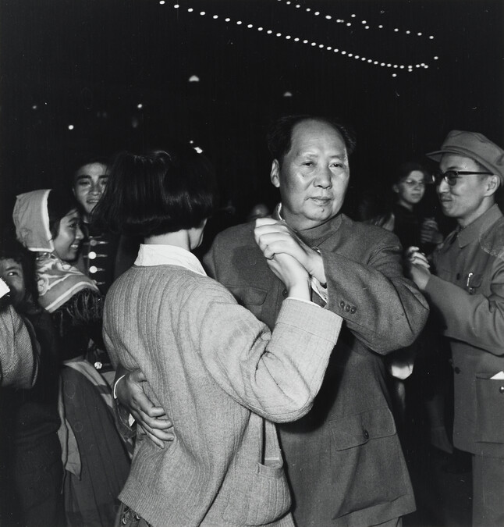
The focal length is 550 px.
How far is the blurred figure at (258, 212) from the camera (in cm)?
319.7
